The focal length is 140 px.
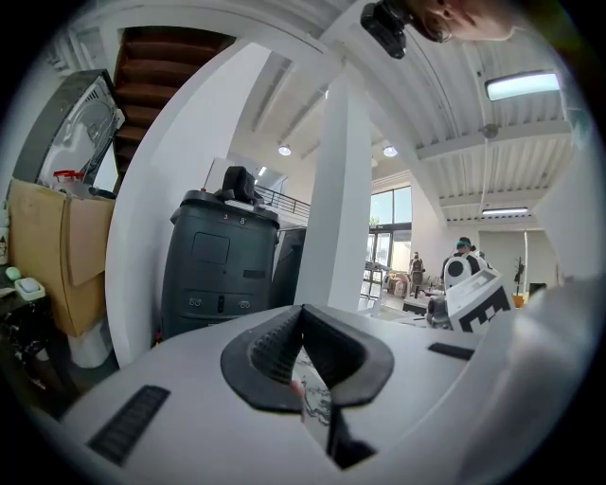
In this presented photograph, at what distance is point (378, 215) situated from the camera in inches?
221.08

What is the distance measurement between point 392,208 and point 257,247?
5978mm

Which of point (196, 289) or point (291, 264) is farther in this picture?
point (291, 264)

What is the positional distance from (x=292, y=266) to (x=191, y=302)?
65.7 cm

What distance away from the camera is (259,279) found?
683 mm

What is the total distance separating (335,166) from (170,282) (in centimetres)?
90.6

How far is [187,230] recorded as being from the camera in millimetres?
513

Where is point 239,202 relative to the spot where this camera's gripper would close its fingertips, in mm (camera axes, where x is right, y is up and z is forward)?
(-266, 202, 454)

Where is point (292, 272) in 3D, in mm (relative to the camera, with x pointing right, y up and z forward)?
(-60, -249, 1002)

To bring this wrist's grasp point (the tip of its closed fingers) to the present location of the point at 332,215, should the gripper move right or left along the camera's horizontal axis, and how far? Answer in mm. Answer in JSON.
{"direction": "right", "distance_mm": 124}

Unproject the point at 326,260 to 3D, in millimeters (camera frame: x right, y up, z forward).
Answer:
(102, -89, 556)

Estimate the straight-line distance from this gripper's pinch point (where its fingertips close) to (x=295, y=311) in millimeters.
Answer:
17

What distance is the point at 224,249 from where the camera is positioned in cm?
58.6

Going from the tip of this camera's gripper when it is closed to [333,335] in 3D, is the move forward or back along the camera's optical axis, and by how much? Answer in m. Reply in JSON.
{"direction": "back", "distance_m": 0.038}

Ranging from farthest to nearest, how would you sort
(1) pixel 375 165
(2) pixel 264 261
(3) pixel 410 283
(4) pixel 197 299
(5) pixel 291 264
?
(1) pixel 375 165, (3) pixel 410 283, (5) pixel 291 264, (2) pixel 264 261, (4) pixel 197 299

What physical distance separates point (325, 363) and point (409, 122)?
2267 millimetres

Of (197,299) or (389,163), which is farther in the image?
(389,163)

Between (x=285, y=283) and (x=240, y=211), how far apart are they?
2.110 ft

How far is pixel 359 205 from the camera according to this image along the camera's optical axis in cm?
59.1

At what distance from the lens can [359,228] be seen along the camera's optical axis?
1.925 feet

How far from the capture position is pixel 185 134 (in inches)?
20.99

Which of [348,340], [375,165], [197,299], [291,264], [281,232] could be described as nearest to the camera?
[348,340]

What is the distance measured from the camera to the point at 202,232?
1.761 feet

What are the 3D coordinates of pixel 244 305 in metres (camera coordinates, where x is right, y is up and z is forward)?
(-0.268, -0.328, 0.623)

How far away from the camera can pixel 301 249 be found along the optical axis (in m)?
0.98

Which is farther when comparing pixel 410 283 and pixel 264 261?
pixel 410 283

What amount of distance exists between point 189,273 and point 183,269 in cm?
3.3
